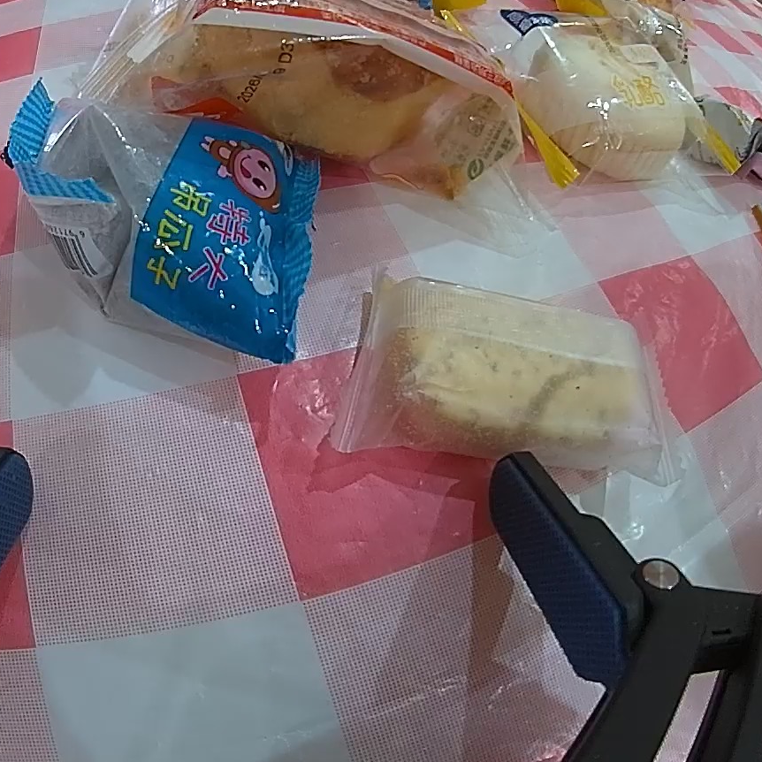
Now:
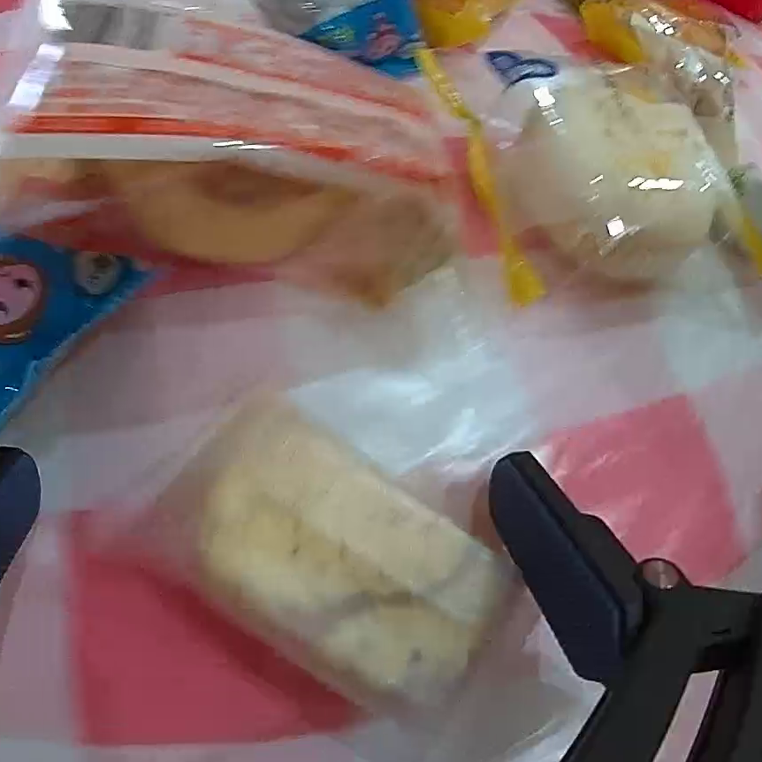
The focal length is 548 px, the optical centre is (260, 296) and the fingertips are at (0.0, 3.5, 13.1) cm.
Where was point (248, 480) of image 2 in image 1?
[430, 326]
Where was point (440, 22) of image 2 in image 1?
out of view
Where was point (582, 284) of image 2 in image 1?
[597, 180]
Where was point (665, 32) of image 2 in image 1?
out of view
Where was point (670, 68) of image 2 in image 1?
[633, 24]
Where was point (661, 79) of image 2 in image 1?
[630, 29]
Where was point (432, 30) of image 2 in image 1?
[440, 1]
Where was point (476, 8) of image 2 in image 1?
out of view
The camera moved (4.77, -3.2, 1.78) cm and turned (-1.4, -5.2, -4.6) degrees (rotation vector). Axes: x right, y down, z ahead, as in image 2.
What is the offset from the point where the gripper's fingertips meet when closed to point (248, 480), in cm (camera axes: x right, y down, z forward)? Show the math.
Same point in image 1: (430, 326)
Lens distortion: small
With the camera's turn undone = (430, 326) rotated by (1.4, 5.2, 4.6) degrees = (483, 329)
Parallax in x = 483 - 248 = 235 px
Pixels from centre = 483 - 260 = 223 px
Depth = (focal length * move right - pixels from centre * move ahead) / parallax = (548 * 4.77 - 223 * 1.78) / 235 = (2613.96 - 396.94) / 235 = 2217.02 / 235 = 9.4 cm
Right of the camera = (x - centre x) * depth / focal length = (248 - 260) * 9.4 / 548 = -0.2 cm
Down from the camera = (y - centre y) * depth / focal length = (480 - 296) * 9.4 / 548 = 3.2 cm
Offset = (right, down, depth) - fingertips = (-0.2, 3.2, 9.4) - (0.0, 3.5, 13.1) = (-0.2, -0.3, -3.7) cm
Between the fingers? maybe
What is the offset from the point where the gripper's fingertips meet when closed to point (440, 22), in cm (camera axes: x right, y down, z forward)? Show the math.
Same point in image 1: out of view, so can't triangulate
Depth by eye: about 19.4 cm
Right of the camera: about 7.3 cm
Down from the camera: about -11.2 cm
Offset = (right, down, depth) - fingertips = (7.3, -11.2, 19.4) - (0.0, 3.5, 13.1) = (7.3, -14.7, 6.3) cm
Between the fingers? no
